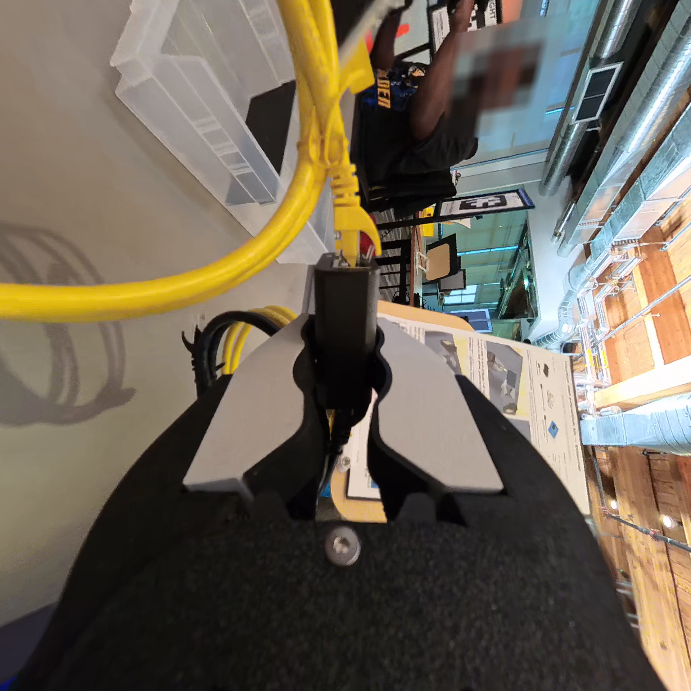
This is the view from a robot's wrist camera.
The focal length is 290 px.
Relative to the camera, the black switch at 346,310 sits at a depth of 9.4cm.
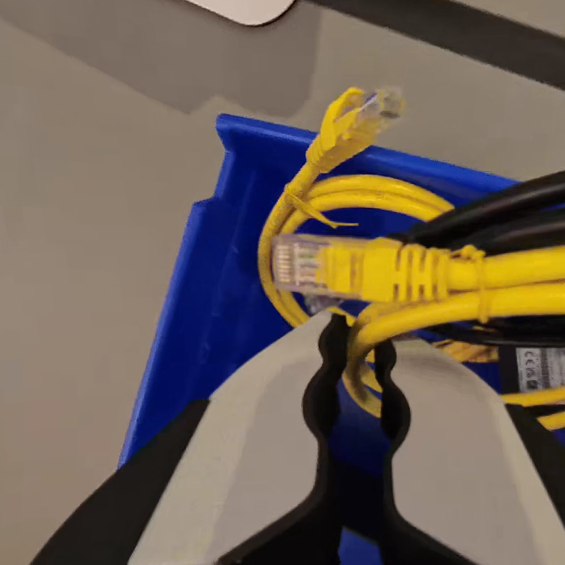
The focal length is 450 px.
Relative to the camera, the blue bin at 186,347 sits at a depth of 20.5cm.
